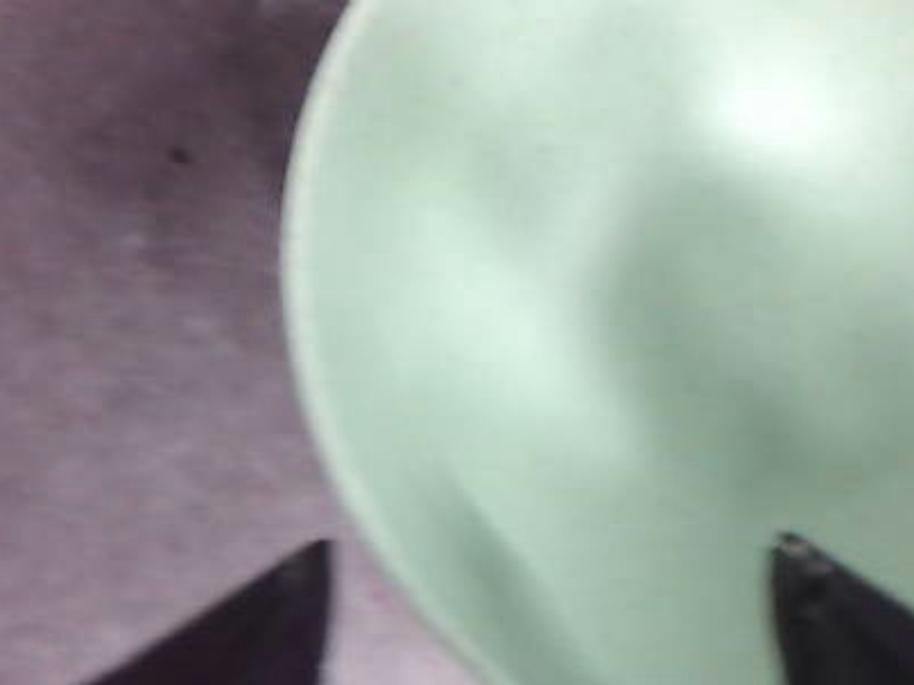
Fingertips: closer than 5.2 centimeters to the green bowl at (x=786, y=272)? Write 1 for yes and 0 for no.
0

